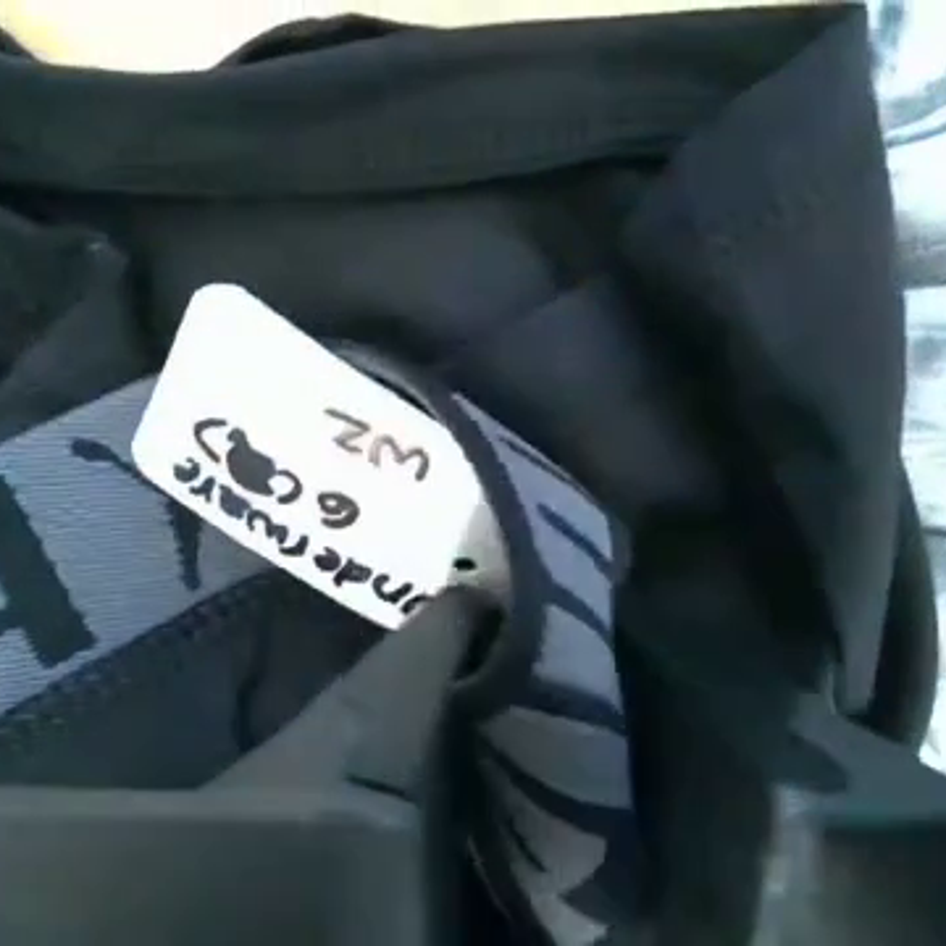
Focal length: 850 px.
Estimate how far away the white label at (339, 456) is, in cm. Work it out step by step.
Physical size ≈ 2.9 cm
Edge pixels: (269, 561), (386, 387)
Size in pixels = √((386 - 269)² + (561 - 387)²) = 210 px
Distance = focal length · physical size / size in pixels = 850 · 2.9 / 210 = 11.7 cm
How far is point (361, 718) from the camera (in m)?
0.069
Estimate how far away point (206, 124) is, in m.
0.112
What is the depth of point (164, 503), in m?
0.122
